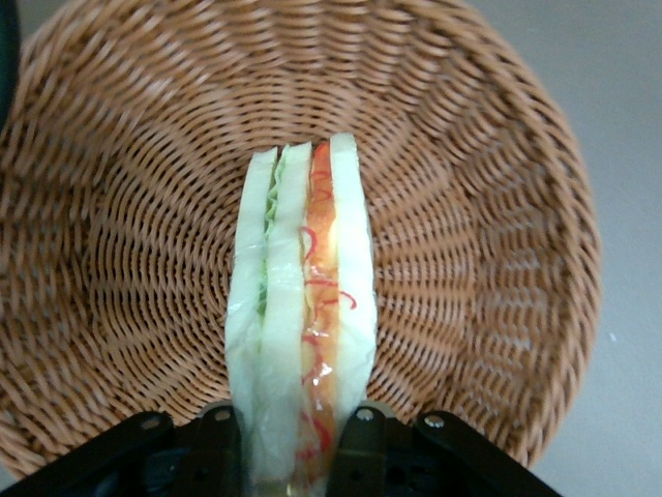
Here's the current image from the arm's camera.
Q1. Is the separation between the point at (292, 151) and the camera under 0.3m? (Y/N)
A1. Y.

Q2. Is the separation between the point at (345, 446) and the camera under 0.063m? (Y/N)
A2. N.

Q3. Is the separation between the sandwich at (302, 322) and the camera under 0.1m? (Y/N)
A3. N.

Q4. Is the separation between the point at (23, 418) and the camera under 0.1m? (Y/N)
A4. N.

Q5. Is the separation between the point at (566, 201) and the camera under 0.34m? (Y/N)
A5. Y.

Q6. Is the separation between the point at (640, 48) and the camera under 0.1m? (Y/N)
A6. N.

